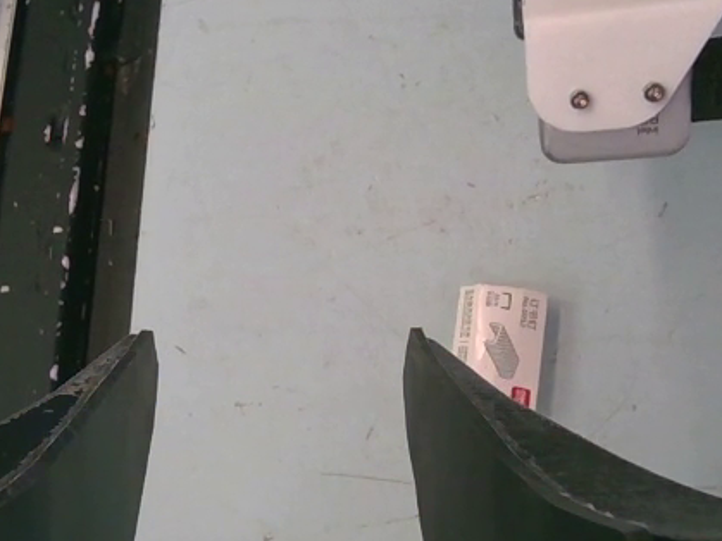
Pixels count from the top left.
Seen from the camera, the small white staple box at (x=500, y=345) lies at a depth of 12.4 inches.
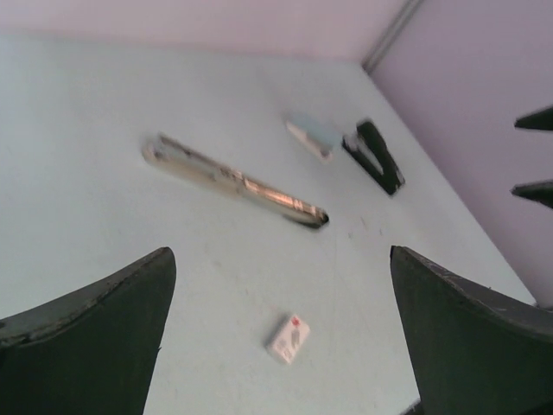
Seen from the camera, the small white box at (x=288, y=338) lies at a depth of 17.6 inches.
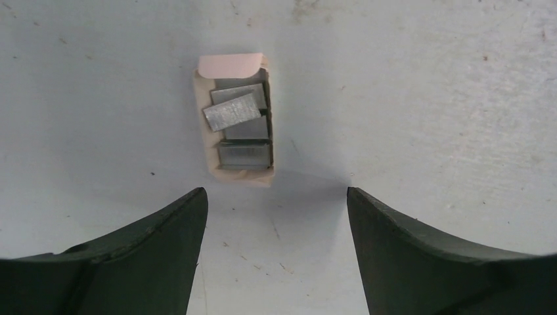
Seen from the camera, the spot at pixel (x=284, y=201) lies at a depth of 6.5 inches.
